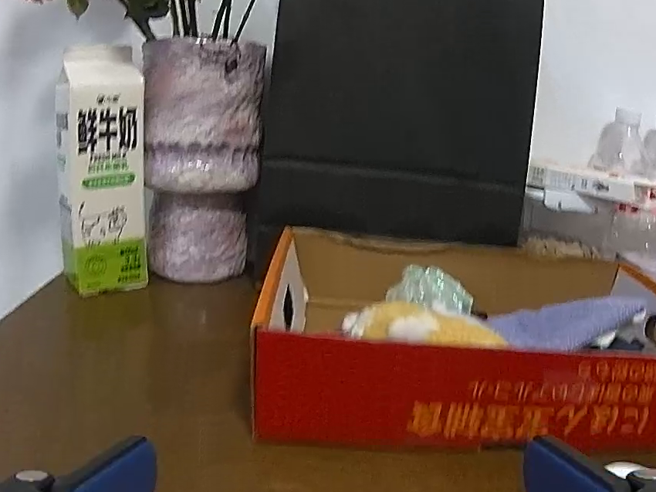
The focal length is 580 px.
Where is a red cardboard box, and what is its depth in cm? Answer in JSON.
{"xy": [498, 395], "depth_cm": 31.0}
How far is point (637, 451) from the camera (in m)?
0.330
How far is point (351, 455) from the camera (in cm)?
31.7
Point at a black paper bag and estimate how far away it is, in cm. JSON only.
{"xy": [406, 109], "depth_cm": 51.9}
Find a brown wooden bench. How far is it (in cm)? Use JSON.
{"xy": [128, 395], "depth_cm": 35.8}
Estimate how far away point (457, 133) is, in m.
0.523
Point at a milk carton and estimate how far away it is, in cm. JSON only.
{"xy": [103, 171], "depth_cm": 48.6}
